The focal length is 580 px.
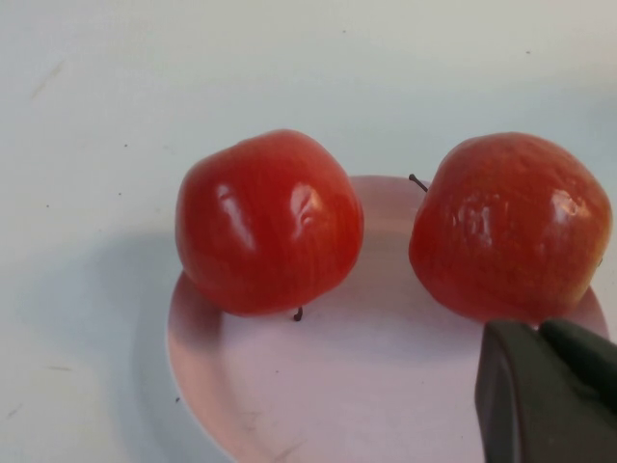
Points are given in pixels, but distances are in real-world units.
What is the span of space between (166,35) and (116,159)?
0.574 ft

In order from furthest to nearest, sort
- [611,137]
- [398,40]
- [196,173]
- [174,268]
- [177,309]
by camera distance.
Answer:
[398,40]
[611,137]
[174,268]
[177,309]
[196,173]

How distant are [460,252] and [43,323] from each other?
0.194 m

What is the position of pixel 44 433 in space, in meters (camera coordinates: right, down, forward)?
(-0.104, 0.078, 0.235)

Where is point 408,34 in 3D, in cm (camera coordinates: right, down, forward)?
(8.5, -16.8, 48.1)

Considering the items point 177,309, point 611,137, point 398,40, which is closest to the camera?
point 177,309

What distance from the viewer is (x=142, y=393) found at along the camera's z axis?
0.809 feet

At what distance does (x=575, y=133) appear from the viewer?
14.54 inches

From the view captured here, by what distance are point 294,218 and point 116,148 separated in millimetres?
214

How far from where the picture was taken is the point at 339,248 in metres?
0.221

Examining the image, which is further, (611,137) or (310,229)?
(611,137)

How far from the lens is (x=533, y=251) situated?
0.195 meters

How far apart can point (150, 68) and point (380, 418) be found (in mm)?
334

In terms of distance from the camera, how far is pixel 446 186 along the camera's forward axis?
210mm

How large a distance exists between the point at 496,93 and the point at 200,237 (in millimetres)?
278

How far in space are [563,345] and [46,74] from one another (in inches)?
17.74

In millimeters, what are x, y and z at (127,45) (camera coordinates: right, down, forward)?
(-146, -159, 483)

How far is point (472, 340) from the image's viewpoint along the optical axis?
25.8 cm

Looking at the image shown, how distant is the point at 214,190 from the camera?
21.2cm

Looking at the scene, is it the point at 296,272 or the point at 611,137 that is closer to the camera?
the point at 296,272

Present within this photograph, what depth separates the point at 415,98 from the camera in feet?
1.338

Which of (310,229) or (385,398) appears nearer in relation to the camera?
(310,229)

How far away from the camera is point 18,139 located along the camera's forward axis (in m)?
0.389
